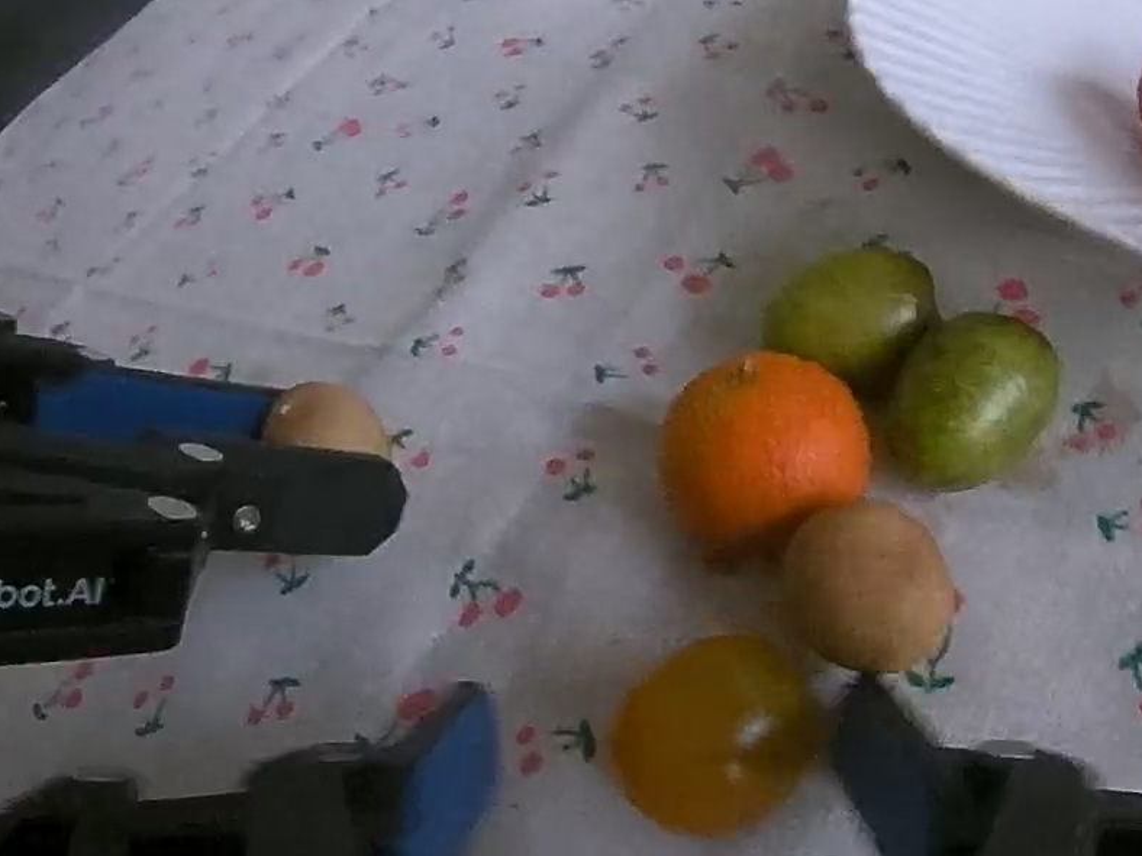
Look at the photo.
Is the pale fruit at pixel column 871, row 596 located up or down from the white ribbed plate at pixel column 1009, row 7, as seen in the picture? down
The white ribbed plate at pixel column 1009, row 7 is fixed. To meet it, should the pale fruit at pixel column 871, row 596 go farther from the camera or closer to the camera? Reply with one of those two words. farther
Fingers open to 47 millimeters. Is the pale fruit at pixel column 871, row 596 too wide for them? No.
